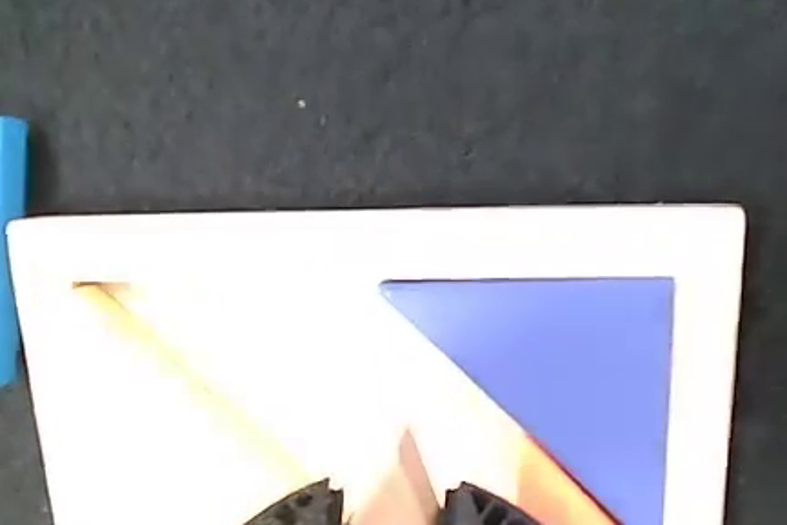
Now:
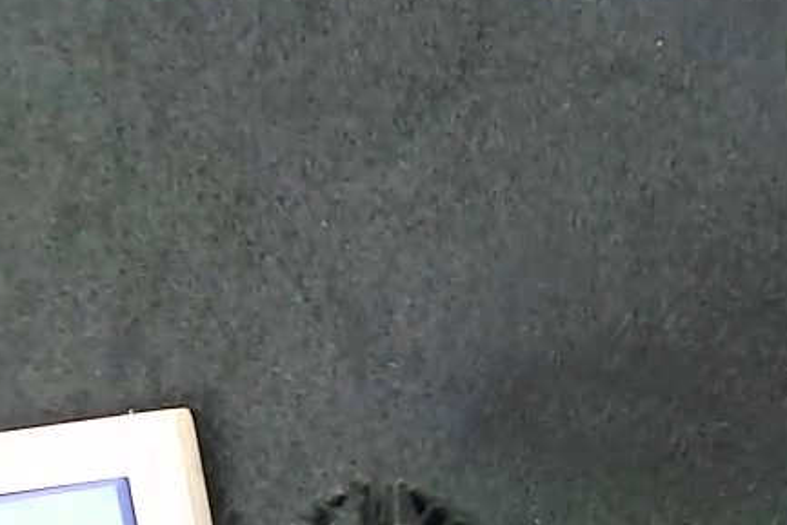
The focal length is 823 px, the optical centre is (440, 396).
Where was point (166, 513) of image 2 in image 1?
[705, 318]
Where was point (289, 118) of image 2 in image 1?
out of view
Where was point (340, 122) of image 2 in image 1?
out of view
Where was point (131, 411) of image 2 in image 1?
[664, 201]
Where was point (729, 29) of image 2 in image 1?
out of view
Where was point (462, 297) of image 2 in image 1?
out of view
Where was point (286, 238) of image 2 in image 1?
out of view
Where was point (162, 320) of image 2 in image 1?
[723, 98]
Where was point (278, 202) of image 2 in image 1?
out of view
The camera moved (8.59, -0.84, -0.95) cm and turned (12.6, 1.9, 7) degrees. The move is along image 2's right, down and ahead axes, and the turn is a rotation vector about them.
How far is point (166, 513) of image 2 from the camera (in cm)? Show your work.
In image 1: (705, 318)
Lens distortion: small
Without the rotation = (705, 318) rotated by (-12.6, -1.9, -7) degrees = (675, 469)
Shift in x = 675 − 166 = 509 px
Pixels from centre = 675 − 440 = 235 px
Depth = (focal length × move right − pixels from centre × move ahead) / shift = (823 × 8.59 − 235 × (-0.95)) / 509 = (7069.57 − (-223.25)) / 509 = 7292.82 / 509 = 14.3 cm
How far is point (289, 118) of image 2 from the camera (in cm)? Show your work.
In image 1: out of view, so can't triangulate
Depth ≈ 14.5 cm
